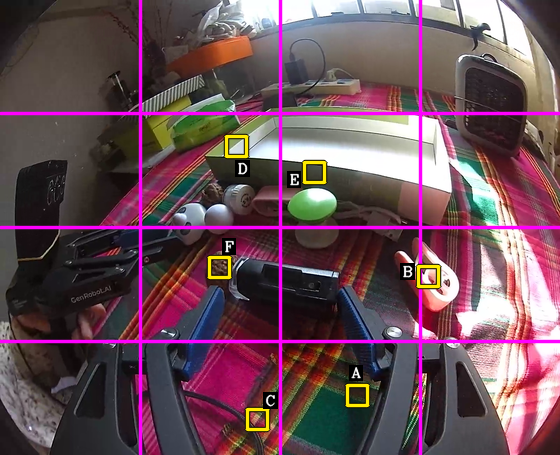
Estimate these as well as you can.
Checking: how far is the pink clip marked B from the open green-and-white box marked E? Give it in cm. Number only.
11.4
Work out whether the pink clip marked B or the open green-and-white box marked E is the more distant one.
open green-and-white box
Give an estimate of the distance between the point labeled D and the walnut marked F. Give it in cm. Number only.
18.5
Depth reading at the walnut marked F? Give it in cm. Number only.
14.0
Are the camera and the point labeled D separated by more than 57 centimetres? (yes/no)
no
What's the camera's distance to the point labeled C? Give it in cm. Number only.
8.8
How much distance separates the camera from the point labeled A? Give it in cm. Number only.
8.6
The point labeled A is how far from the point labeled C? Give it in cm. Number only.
5.7
